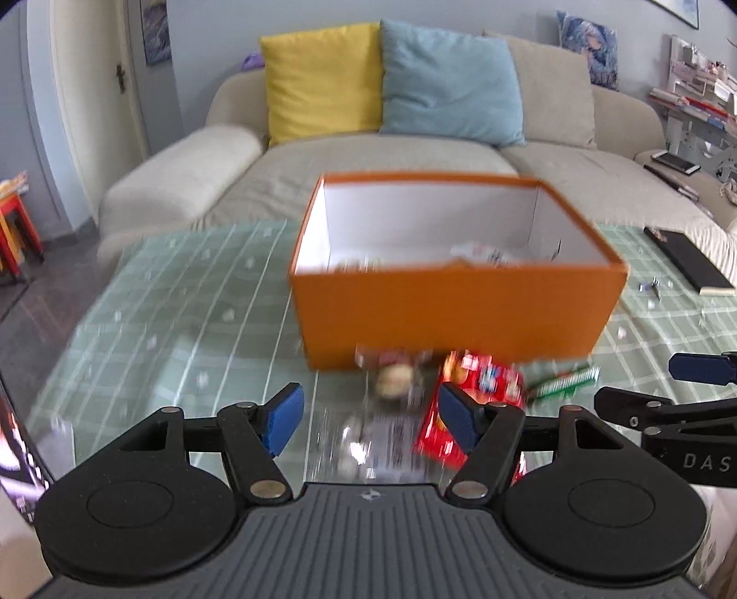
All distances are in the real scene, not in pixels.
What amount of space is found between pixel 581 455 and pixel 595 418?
0.074ft

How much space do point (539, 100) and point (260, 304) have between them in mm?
1075

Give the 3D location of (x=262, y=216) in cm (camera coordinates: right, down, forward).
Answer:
(-19.9, -16.9, 59.5)

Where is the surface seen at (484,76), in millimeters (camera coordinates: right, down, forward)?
(341, -696, 818)

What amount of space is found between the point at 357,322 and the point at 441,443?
0.370 feet

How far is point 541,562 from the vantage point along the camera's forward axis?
0.04 metres

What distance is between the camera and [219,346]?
1.126ft

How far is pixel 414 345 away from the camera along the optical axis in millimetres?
287

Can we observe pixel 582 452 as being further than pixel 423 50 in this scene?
No

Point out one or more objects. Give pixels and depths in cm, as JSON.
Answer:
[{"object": "beige sofa", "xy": [369, 157], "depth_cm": 76.4}, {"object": "yellow cushion", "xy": [323, 79], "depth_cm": 88.2}, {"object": "pale green checked cloth", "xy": [194, 295], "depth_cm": 40.7}, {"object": "light blue cushion", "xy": [447, 79], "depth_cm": 82.6}]

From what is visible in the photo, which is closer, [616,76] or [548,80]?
[548,80]

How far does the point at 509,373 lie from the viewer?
0.935 ft

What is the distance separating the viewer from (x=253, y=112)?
1.01 metres

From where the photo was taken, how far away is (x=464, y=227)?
44.1cm

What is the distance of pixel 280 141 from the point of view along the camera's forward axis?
97.4 cm

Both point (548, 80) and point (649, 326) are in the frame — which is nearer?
point (649, 326)

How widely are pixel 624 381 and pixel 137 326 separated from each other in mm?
575

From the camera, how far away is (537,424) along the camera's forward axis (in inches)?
3.52
